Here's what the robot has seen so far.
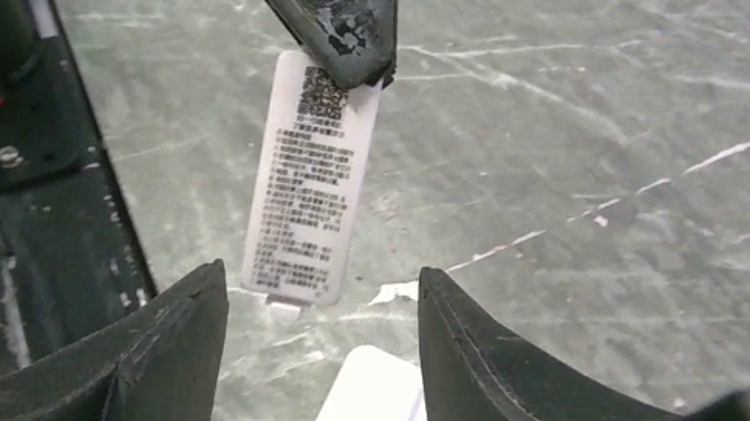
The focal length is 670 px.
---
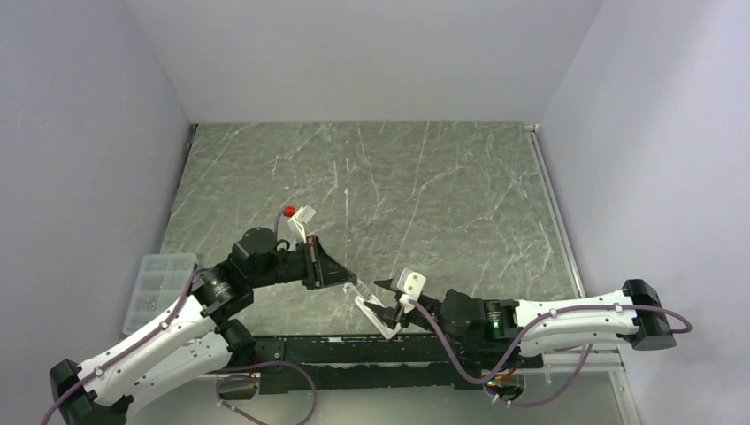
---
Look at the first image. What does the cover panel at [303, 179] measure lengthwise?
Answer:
About 51 mm
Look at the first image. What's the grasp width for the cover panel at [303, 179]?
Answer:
About 23 mm
